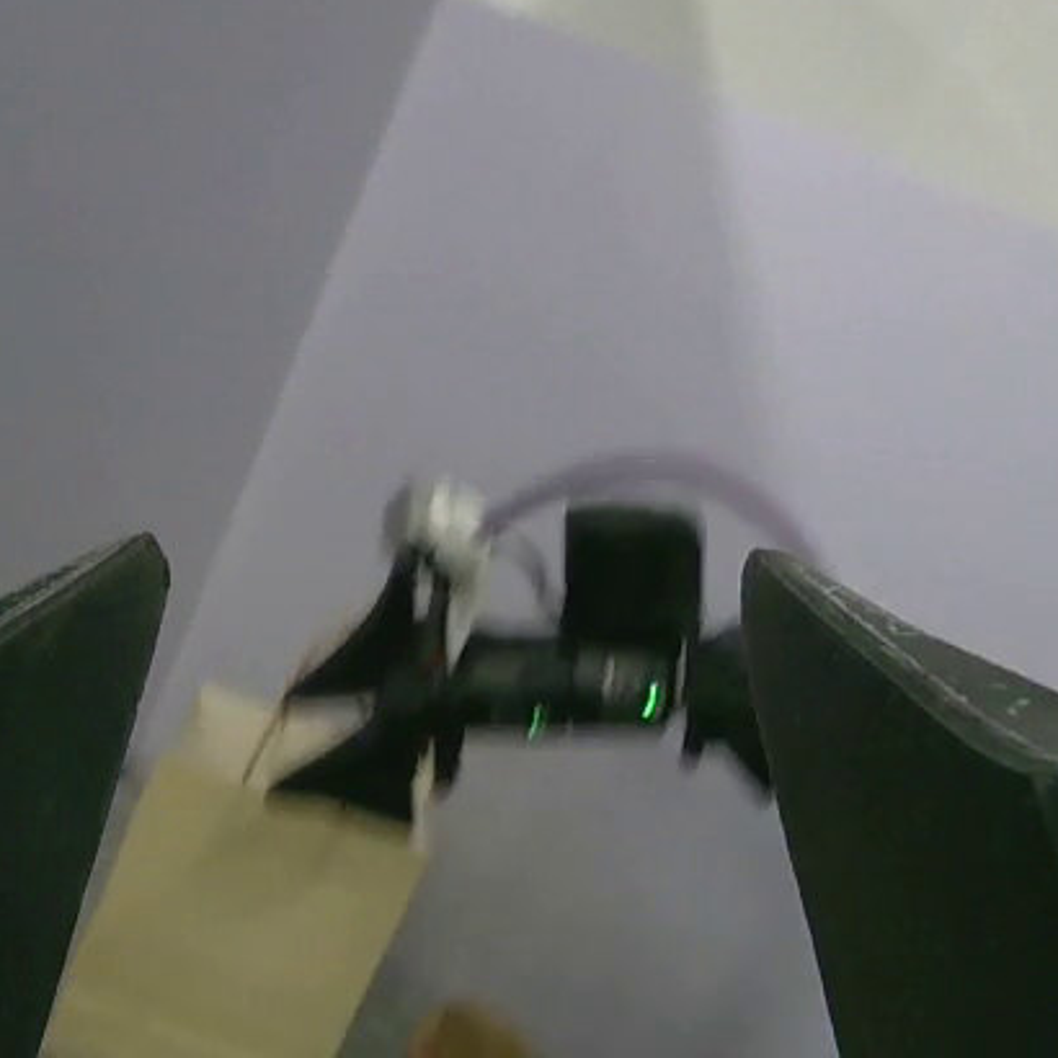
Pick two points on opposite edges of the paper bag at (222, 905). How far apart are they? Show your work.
Physical size ≈ 20.8 cm
Edges: (116, 860), (372, 969)
Size in pixels = √((372 − 116)² + (969 − 860)²) = 278 px
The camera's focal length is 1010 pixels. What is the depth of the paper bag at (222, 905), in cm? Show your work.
Depth = focal length × physical size ÷ size in pixels = 1010 × 20.8 ÷ 278 = 75.6 cm
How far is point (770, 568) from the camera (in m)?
0.14
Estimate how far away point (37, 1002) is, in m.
0.11
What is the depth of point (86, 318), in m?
0.81
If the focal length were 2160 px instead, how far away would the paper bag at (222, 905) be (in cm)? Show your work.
Depth = focal length × physical size ÷ size in pixels = 2160 × 20.8 ÷ 278 = 161.6 cm
